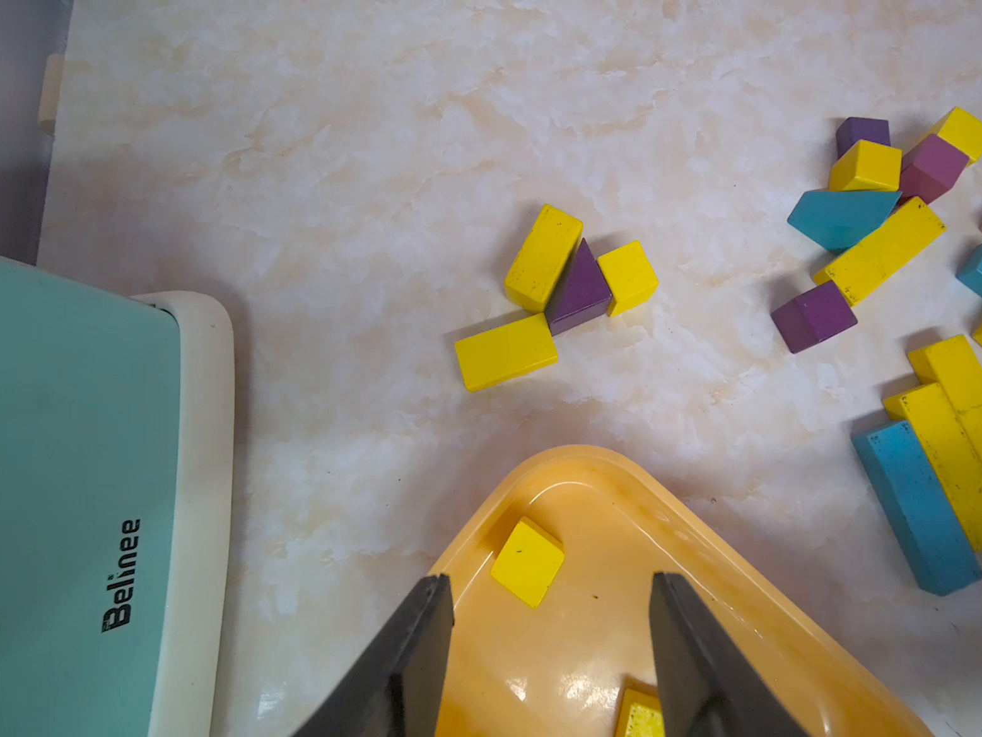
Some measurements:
Q: If the picture were reflected across its vertical centre line, is the yellow building block @ 922,406 then to the left or right of the yellow cube @ 526,563?
A: Left
Q: Calling sorted(objects, key=lambda o: o.y) on pixel coordinates with y pointing down, which is last, the yellow building block @ 922,406 or the yellow cube @ 526,563?
A: The yellow cube
Q: If the yellow building block @ 922,406 were removed, would the number of items to the left of the gripper, from the camera's view, go down?
A: No
